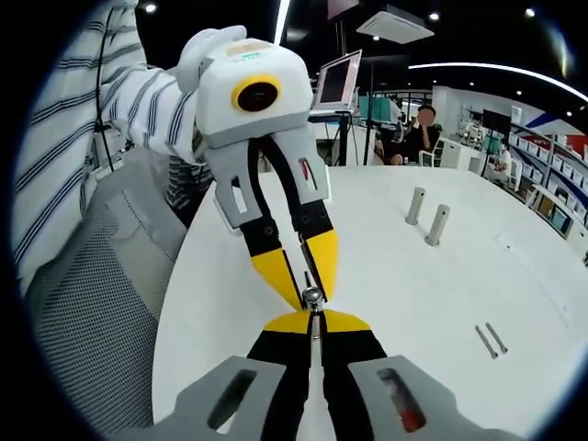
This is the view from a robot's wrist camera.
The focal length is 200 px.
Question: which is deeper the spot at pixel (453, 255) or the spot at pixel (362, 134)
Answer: The spot at pixel (362, 134).

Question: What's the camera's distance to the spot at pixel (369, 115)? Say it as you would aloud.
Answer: Sixty-one inches.

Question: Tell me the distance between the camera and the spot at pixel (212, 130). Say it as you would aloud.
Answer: Four inches.

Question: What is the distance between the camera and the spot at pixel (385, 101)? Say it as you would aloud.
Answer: Fifty-seven inches.

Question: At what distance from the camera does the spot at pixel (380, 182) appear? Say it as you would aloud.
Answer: Nineteen inches.

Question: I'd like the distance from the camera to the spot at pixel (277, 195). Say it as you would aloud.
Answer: Sixteen inches.

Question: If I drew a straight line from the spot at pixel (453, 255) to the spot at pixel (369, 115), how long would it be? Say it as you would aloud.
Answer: Sixty-eight inches.

